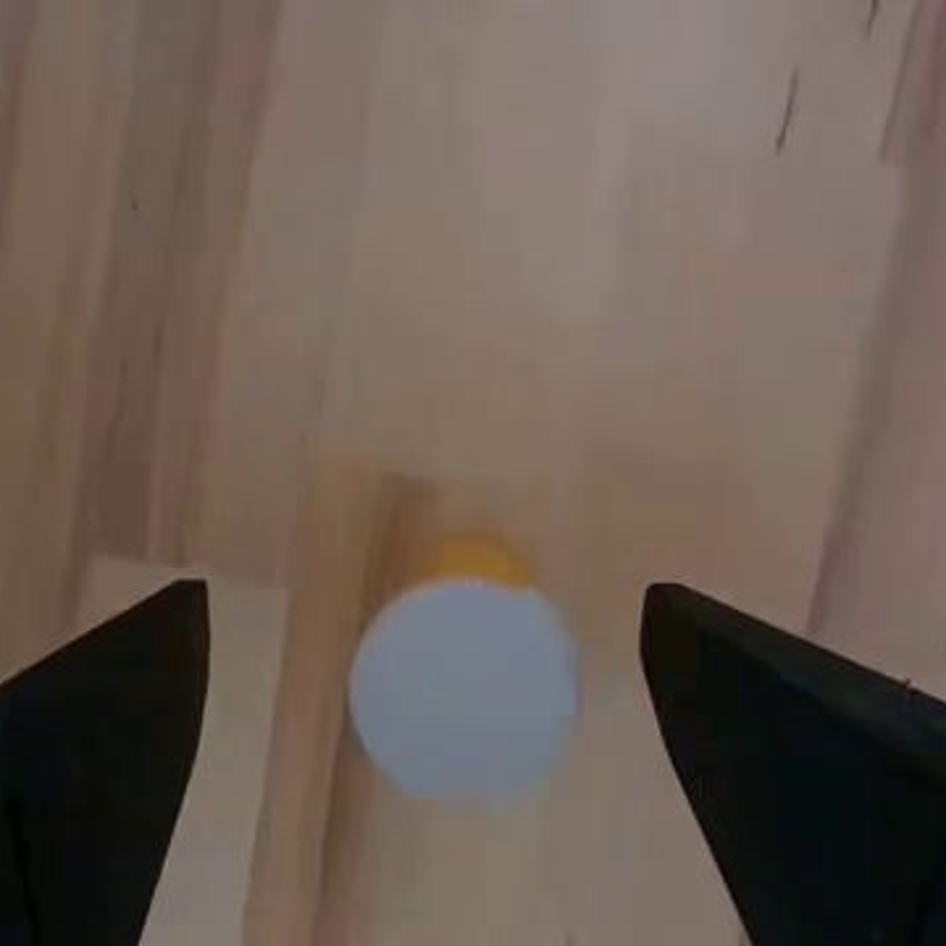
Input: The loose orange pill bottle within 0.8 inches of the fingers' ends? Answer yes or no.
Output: Yes
